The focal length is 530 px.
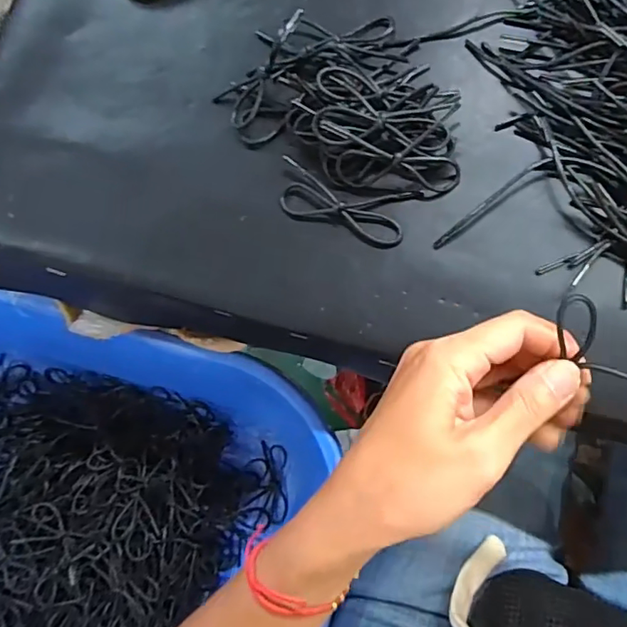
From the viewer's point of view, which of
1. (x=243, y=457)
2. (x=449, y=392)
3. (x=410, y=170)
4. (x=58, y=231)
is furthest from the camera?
(x=243, y=457)

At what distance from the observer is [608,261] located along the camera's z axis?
0.871ft

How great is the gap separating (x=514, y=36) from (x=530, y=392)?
0.703ft

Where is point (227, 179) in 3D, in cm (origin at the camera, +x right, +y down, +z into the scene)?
(-4.9, -8.3, 32.9)

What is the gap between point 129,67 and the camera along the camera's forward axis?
35.0cm

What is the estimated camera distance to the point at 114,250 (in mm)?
350

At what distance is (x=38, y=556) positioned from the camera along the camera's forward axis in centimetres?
54.7

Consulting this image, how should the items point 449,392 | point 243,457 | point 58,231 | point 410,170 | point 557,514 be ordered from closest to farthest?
point 449,392
point 410,170
point 58,231
point 557,514
point 243,457

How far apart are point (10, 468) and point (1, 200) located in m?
0.32

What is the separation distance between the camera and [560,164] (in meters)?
0.26

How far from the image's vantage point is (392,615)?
0.38 metres

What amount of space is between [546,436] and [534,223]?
0.12 meters

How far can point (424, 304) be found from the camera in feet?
0.94

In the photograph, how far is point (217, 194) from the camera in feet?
1.08

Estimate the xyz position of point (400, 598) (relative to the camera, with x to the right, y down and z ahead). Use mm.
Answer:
(63, 193, 379)

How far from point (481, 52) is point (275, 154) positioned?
0.14 metres

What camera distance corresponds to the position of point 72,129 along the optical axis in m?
0.36

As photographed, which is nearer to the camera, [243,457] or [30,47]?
[30,47]

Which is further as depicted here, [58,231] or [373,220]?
[58,231]

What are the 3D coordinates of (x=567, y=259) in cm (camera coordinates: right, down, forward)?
(13.9, -3.0, 26.8)

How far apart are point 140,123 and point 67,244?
87 millimetres

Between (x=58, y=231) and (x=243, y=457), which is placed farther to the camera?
(x=243, y=457)

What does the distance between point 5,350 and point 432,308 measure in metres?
0.52
